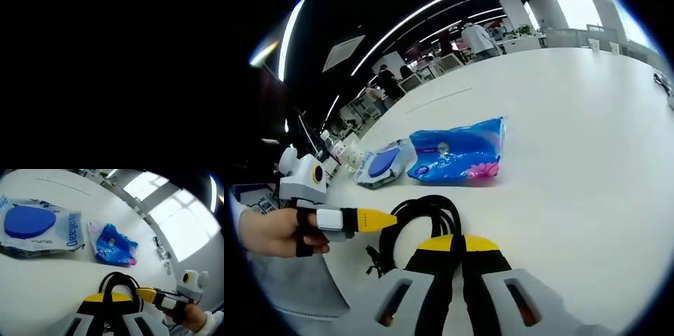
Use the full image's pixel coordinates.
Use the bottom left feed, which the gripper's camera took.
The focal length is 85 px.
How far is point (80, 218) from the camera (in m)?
0.143
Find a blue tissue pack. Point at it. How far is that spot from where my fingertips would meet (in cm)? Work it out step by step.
Where the fingertips would meet: pixel (102, 289), depth ≈ 12.4 cm
Blue tissue pack: pixel (114, 244), depth ≈ 19.3 cm
Forward = object depth - fingertip depth = 19.3 - 12.4 = 6.9 cm
Right of the fingertips ≈ 2.6 cm
Down from the fingertips ≈ -7.9 cm
Distance = √(forward² + right² + down²) = √(6.9² + 2.6² + (-7.9)²) = 10.8 cm
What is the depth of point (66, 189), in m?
0.222
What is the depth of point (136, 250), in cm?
22.6
